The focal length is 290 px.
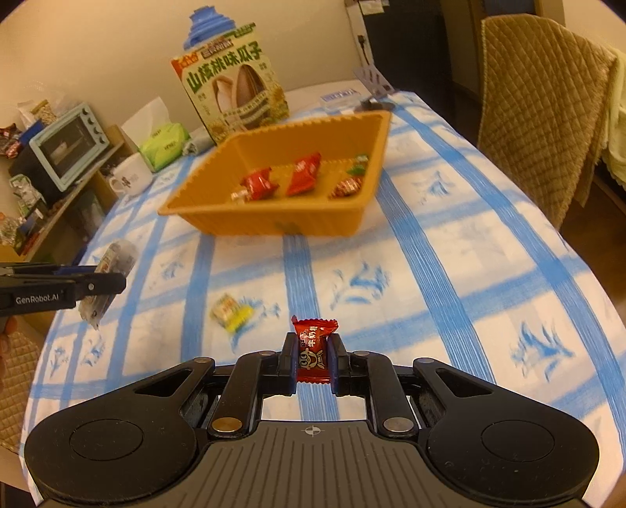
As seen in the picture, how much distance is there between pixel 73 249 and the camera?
1109 millimetres

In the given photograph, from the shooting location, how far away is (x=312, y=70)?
1052 millimetres

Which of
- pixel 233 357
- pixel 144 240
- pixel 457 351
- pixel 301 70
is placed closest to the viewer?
pixel 457 351

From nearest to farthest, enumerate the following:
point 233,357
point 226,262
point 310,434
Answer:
point 310,434 < point 233,357 < point 226,262

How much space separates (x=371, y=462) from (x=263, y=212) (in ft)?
0.891

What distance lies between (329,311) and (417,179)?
207mm

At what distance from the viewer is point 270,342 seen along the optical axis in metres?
0.246

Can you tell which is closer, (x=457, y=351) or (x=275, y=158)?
(x=457, y=351)

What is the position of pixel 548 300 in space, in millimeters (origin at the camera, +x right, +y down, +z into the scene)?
(200, 26, 189)

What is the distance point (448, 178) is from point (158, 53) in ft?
4.342

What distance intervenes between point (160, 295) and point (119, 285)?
127 millimetres

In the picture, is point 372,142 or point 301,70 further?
point 301,70

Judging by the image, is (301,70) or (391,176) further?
(301,70)

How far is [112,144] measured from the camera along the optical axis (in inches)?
44.92

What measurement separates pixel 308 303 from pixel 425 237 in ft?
0.428

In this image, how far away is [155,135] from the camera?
63.8cm

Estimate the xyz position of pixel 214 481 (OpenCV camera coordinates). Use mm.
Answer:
(-17, 37, 39)

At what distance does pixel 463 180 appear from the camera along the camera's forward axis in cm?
31.2

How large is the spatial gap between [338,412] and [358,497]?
6.59 inches

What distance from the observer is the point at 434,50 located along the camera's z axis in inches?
28.78

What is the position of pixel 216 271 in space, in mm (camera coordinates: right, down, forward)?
(-111, 2, 325)

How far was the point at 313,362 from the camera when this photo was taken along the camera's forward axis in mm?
127

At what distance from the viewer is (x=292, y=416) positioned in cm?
19.8
